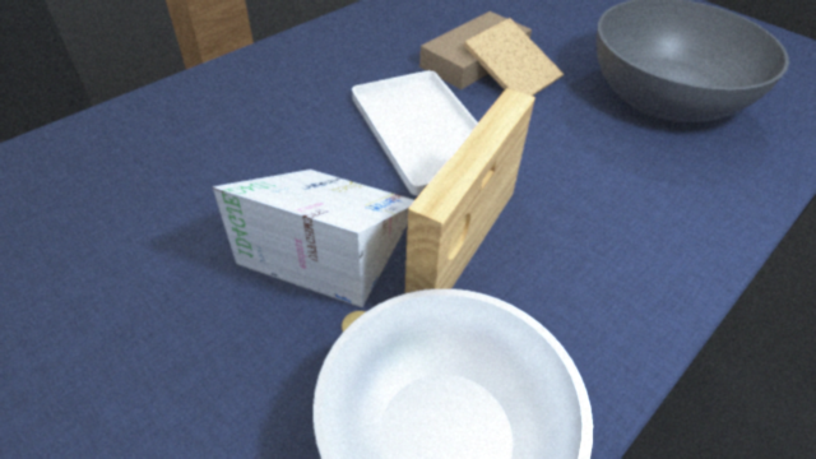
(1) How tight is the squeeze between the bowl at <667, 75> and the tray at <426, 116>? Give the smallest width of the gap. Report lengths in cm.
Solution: roughly 13.8 cm
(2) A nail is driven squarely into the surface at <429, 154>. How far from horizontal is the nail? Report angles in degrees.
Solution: roughly 90 degrees
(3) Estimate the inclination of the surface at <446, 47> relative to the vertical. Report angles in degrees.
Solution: roughly 90 degrees
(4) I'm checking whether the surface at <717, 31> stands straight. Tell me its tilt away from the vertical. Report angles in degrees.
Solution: roughly 19 degrees
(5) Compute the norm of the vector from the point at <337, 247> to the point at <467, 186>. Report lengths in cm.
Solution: roughly 9.3 cm
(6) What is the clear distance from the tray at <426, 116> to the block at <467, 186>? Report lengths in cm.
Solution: roughly 0.9 cm
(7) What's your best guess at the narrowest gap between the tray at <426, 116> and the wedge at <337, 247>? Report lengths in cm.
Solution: roughly 0.6 cm
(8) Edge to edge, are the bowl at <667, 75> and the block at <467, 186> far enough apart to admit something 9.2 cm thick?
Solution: yes
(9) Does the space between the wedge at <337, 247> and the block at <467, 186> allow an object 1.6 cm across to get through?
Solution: yes
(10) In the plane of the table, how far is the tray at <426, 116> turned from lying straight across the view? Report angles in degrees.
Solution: roughly 67 degrees
